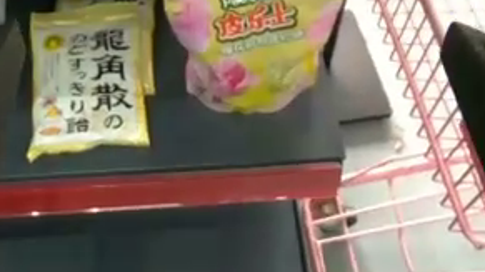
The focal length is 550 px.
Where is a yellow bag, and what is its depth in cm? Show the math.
Pixel: (90, 84)
Edge pixels: (34, 84), (138, 77)
Span in pixels = √((138 − 34)² + (84 − 77)²) = 104 px
Physical span ≈ 12.0 cm
Distance from the camera = focal length × physical span / span in pixels = 550 × 12.0 / 104 = 63.5 cm
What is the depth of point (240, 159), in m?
0.601
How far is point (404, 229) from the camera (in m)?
1.043
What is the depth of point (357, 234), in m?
1.002
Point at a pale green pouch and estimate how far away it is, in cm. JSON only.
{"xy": [252, 15], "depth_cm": 54.6}
